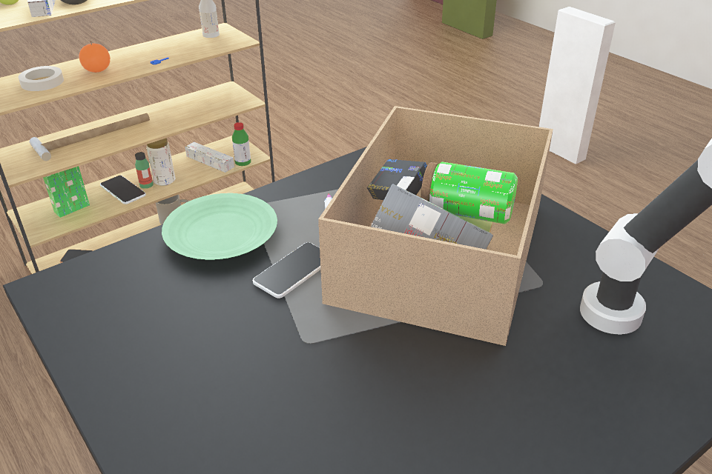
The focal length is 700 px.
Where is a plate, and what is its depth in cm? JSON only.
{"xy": [219, 226], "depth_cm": 131.6}
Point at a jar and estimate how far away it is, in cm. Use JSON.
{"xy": [470, 191], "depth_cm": 109.2}
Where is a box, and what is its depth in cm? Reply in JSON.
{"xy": [398, 176], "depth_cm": 117.1}
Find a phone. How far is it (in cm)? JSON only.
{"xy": [290, 271], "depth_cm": 120.0}
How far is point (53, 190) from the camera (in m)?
2.028
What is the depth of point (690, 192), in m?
0.914
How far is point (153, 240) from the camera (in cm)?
129.1
